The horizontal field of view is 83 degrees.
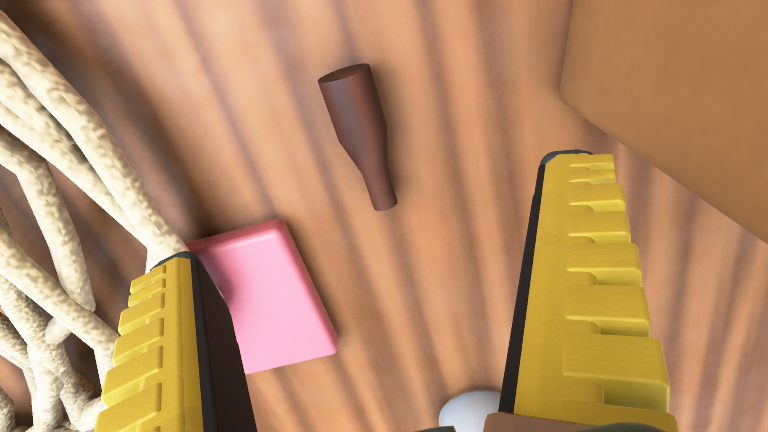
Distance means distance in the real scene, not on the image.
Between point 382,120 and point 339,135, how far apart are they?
26 millimetres

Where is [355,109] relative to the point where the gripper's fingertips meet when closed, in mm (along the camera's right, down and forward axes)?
(-12, -65, 94)

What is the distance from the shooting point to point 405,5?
0.237m

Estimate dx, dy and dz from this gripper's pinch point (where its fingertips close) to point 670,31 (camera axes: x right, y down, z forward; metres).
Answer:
(0.107, -0.075, 0.018)

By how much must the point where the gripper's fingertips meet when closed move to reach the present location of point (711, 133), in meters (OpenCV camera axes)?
(0.110, -0.035, 0.001)

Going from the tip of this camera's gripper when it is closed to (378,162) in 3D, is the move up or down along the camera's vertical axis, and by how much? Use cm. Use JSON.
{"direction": "up", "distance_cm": 3.9}

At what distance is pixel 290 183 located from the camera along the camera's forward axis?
287mm

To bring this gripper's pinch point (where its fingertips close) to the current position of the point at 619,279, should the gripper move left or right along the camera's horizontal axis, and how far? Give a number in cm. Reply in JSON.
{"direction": "right", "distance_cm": 4.6}

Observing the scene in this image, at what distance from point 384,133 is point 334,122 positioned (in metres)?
0.029

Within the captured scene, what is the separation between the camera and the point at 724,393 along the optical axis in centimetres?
40.9

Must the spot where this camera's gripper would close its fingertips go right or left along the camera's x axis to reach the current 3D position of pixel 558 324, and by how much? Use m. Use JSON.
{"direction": "right", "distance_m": 0.032}

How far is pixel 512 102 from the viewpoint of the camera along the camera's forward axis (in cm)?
26.5

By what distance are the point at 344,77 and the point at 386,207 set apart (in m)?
0.083

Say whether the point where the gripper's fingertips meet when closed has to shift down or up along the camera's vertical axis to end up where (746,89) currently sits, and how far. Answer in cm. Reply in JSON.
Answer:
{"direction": "up", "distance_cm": 4.5}

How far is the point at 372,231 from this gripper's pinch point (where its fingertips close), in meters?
0.167

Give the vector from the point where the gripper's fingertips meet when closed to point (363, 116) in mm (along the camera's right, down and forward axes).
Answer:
(-7, -62, 97)

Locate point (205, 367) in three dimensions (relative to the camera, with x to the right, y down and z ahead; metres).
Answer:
(-0.037, 0.031, 0.090)

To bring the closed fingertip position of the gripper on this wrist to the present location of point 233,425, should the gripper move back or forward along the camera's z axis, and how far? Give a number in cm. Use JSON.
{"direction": "back", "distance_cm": 5.4}

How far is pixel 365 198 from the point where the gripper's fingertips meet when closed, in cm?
15.5

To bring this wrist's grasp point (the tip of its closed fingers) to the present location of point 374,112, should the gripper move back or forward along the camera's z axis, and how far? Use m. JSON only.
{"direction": "forward", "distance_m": 0.100}
